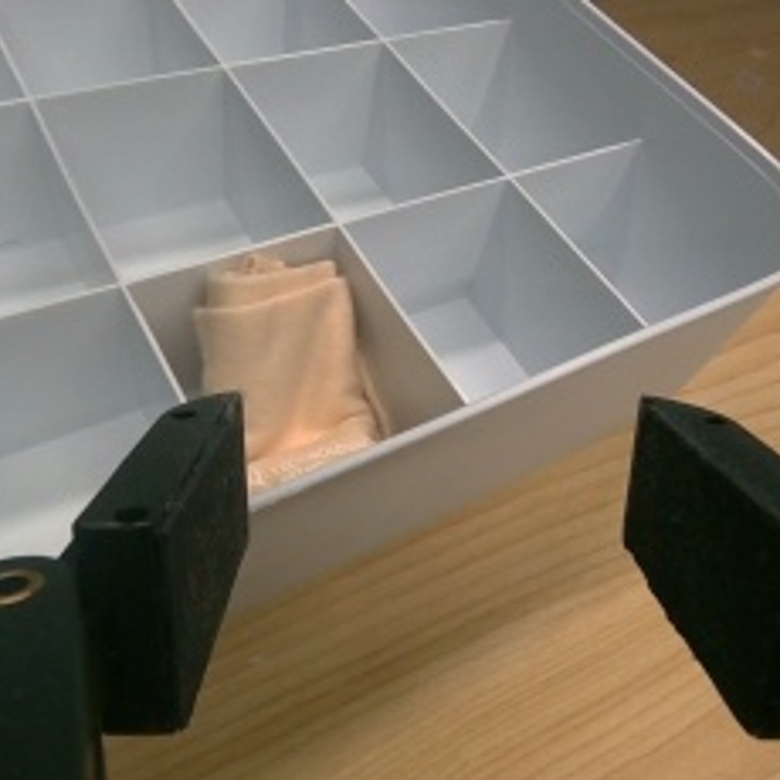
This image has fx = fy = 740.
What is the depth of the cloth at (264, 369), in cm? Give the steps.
Actual size ≈ 4.3 cm
Edges: (205, 384), (357, 347)
Size in pixels = √((357 - 205)² + (384 - 347)²) = 156 px
Distance from the camera = focal length · actual size / size in pixels = 740 · 4.3 / 156 = 20.4 cm
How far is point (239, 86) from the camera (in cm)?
23.4
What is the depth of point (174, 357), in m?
0.213
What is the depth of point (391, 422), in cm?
21.5
